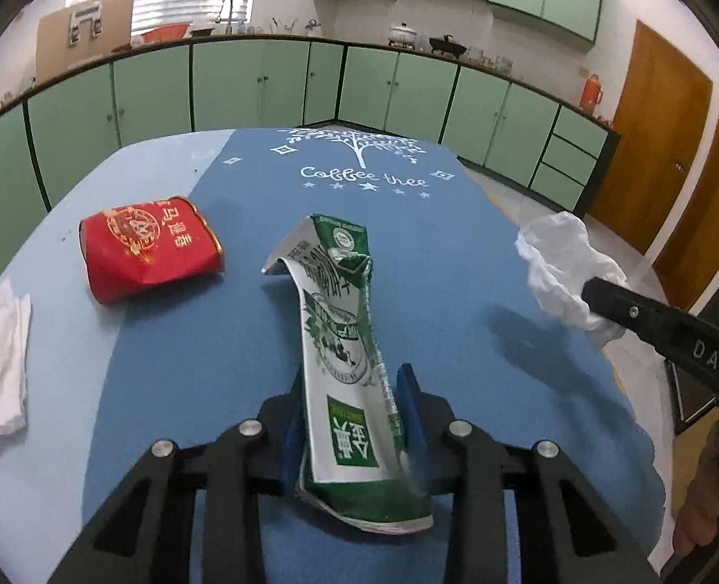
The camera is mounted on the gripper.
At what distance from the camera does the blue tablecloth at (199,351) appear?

about 126 mm

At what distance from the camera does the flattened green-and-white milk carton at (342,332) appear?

about 115 mm

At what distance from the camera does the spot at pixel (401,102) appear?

about 1918 mm

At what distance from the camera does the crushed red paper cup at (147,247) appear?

about 135 mm

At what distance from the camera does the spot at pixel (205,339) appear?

about 131 mm

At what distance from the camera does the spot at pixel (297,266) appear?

about 131 mm

